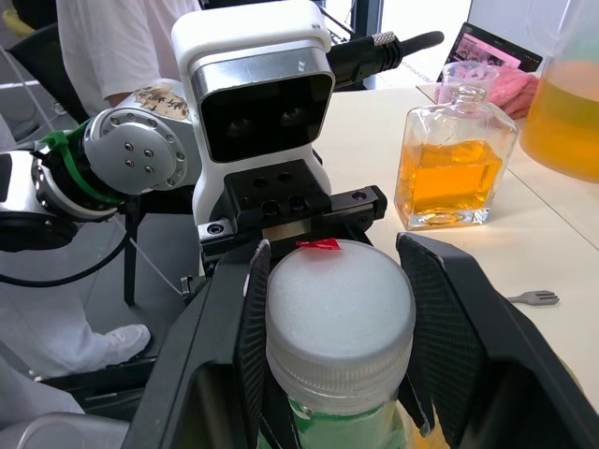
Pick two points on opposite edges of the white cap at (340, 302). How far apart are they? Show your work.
True span ≈ 4.5 cm
Edge pixels: (340, 240), (340, 414)
Span in pixels = 414 − 240 = 174 px
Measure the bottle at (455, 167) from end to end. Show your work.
True span ≈ 14.4 cm
Edge pixels: (446, 227), (468, 86)
Span in pixels = √((468 − 446)² + (227 − 86)²) = 143 px
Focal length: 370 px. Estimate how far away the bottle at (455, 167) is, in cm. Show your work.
Depth = focal length × true span ÷ span in pixels = 370 × 14.4 ÷ 143 = 37.3 cm
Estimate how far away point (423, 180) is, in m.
0.369
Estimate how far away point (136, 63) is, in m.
0.762
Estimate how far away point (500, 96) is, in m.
0.563
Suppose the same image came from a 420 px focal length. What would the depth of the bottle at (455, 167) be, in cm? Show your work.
Depth = focal length × true span ÷ span in pixels = 420 × 14.4 ÷ 143 = 42.3 cm
